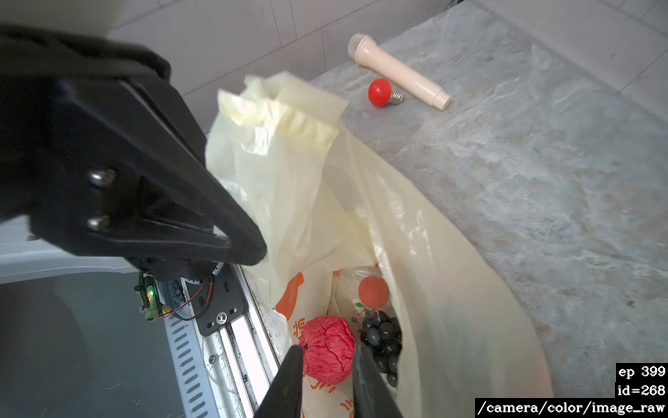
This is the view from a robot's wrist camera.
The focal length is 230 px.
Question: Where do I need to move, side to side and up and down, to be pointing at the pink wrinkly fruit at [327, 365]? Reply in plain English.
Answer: Shift it 0.2 cm right and 15.9 cm down.

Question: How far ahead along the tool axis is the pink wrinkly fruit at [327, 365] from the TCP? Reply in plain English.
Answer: 10.1 cm along the approach axis.

